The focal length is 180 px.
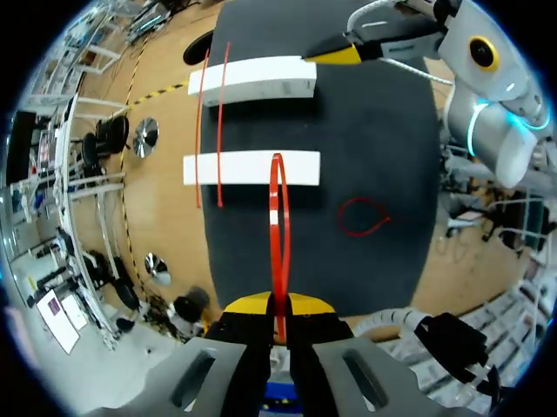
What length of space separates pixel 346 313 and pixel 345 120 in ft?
1.886

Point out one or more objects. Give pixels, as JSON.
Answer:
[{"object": "red tape", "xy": [278, 218]}]

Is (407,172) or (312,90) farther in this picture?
(407,172)

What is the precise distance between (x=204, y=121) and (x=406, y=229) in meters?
0.639

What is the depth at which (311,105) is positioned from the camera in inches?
15.57

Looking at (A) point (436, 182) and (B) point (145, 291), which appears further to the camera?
(B) point (145, 291)

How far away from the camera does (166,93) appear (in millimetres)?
1105

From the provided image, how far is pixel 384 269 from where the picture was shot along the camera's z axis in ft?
1.553

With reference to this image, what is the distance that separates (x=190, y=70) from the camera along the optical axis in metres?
1.047

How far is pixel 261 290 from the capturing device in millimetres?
522

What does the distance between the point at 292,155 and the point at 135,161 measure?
1746 mm

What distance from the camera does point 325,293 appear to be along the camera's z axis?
1.666 ft

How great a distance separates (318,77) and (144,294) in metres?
2.565

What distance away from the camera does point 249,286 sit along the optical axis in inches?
20.60

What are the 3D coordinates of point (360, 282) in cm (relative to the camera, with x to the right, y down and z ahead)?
(23.2, 20.3, 48.9)

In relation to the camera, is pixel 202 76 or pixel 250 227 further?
pixel 250 227

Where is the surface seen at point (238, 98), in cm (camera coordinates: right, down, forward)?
(-10.9, -29.1, 38.5)

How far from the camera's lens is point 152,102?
112.8 centimetres
